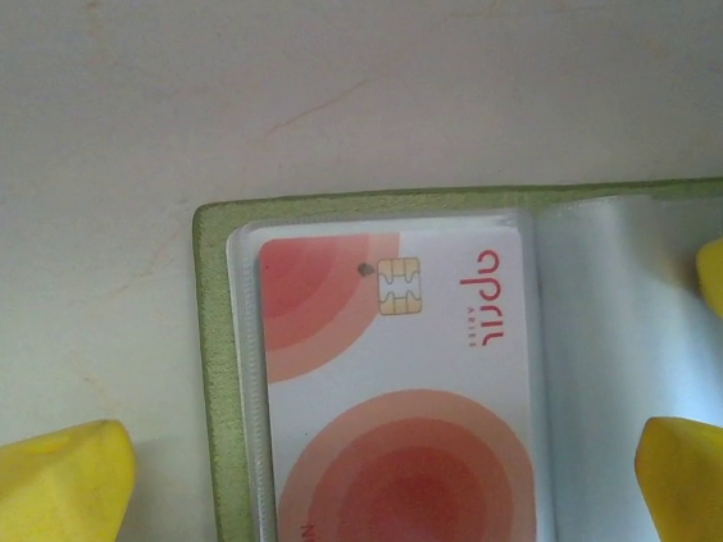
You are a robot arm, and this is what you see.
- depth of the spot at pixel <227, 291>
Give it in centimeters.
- 10.8 cm
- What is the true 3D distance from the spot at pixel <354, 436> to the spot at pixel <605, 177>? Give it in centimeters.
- 8.5 cm
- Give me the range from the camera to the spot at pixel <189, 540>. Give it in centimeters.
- 11.0 cm
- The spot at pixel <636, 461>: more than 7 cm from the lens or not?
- yep
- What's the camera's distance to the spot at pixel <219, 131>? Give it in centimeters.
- 10.8 cm
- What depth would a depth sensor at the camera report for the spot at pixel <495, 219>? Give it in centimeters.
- 10.7 cm
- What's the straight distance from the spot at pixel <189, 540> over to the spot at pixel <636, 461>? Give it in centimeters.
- 9.3 cm
